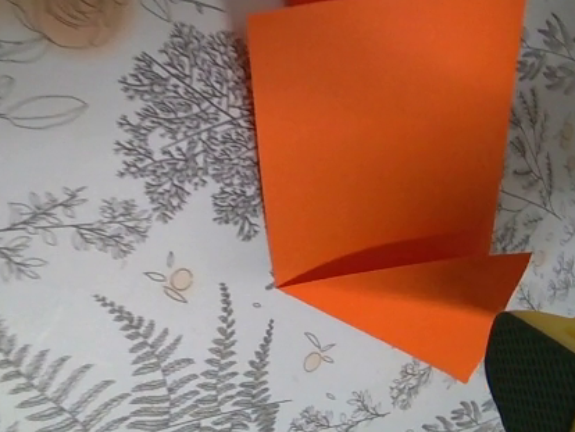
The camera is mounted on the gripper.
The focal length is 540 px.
1. Which way is the orange paper at (x=384, y=81) from the gripper, left or right?
a: right
b: left
a: right
2. Project the fingertip-to-orange paper at (x=384, y=81) vector onto the approach axis: how long is it?
a: 4.0 in
b: 7.0 in
c: 2.3 in
d: 1.3 in
a: 4.0 in
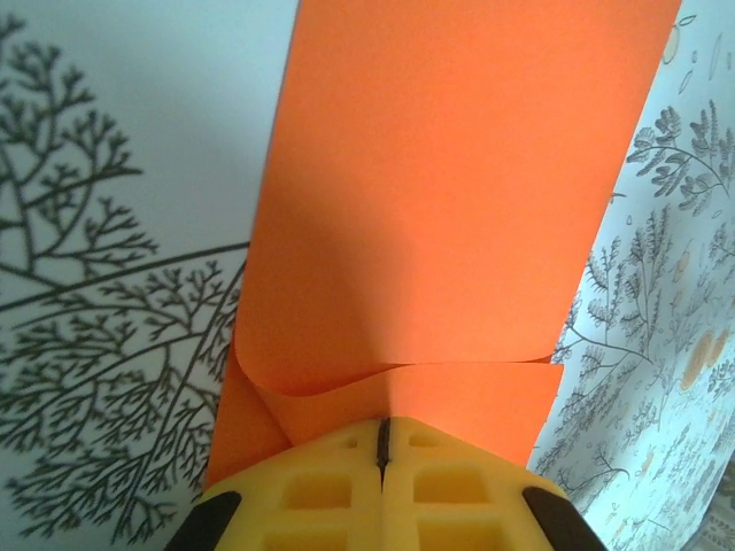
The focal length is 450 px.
3. Which way is the orange sheet at (x=450, y=140) from the gripper, left or right?
a: right
b: left
a: right
4. Project the fingertip-to-orange sheet at (x=450, y=140) vector onto the approach axis: how long is it?
0.6 in.
